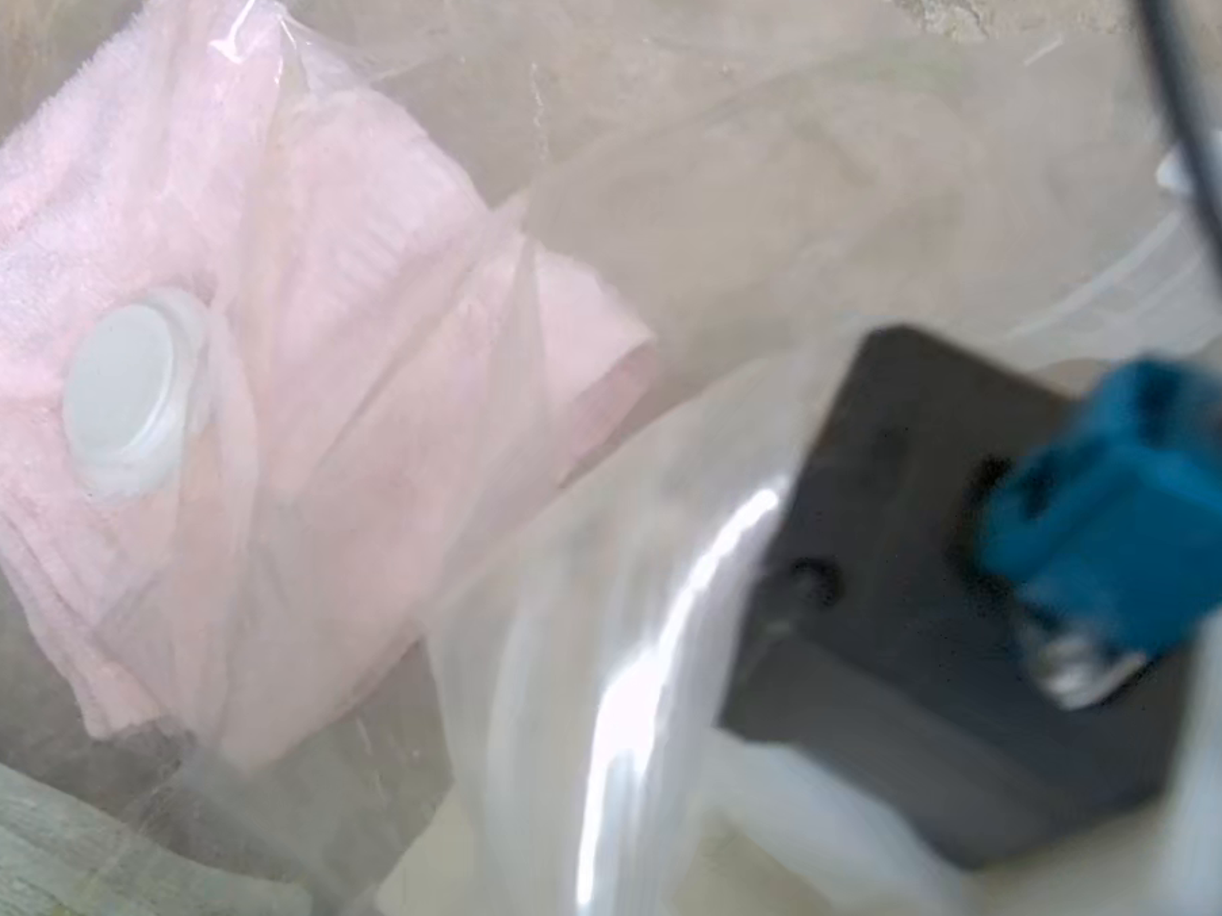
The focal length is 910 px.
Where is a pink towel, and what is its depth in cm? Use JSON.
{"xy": [305, 179], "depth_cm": 26.1}
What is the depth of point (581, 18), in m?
0.322
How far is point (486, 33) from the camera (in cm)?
32.1
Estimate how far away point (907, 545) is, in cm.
8.1
